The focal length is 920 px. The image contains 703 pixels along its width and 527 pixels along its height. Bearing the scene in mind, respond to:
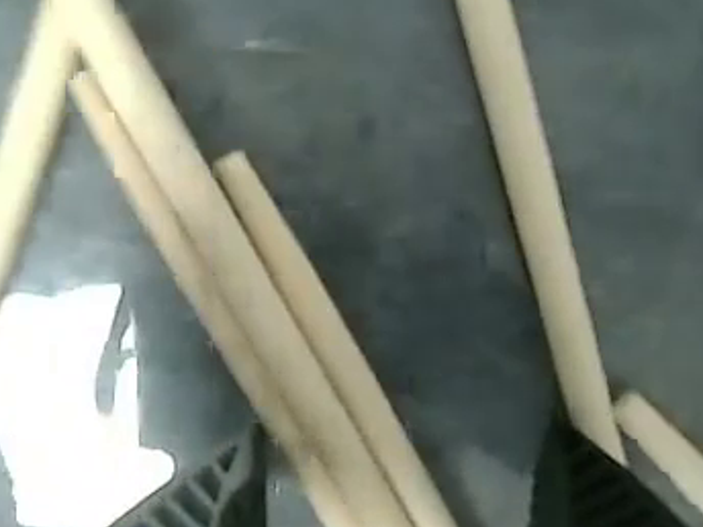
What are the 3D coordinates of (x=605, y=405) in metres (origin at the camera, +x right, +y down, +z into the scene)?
(0.035, 0.020, 0.129)

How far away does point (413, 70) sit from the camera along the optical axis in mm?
117

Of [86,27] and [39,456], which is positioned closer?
[86,27]

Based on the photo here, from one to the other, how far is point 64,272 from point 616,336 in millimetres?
76

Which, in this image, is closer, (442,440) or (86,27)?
(86,27)

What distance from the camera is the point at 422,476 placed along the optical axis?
13.3 cm

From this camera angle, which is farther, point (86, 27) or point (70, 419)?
point (70, 419)

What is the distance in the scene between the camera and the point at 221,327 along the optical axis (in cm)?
12.6

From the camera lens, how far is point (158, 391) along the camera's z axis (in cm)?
12.9

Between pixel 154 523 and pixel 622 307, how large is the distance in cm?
6.8

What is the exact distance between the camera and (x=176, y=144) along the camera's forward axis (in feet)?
0.377

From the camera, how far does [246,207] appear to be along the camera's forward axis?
120mm

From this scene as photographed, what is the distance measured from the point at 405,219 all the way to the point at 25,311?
0.175ft

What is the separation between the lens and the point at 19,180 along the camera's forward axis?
0.118 metres

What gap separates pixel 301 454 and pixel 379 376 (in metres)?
0.016

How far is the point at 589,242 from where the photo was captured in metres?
0.124

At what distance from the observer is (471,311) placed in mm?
128

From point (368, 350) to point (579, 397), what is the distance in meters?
0.030

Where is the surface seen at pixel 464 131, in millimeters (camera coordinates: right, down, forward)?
(15, -17, 120)

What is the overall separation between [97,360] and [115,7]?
0.048 metres

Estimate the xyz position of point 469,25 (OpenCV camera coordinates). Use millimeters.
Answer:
(14, -28, 113)
